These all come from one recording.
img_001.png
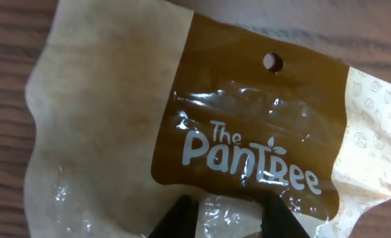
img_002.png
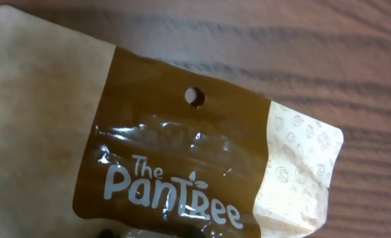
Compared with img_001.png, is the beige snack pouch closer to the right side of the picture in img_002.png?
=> no
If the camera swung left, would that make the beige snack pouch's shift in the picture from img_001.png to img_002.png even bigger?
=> no
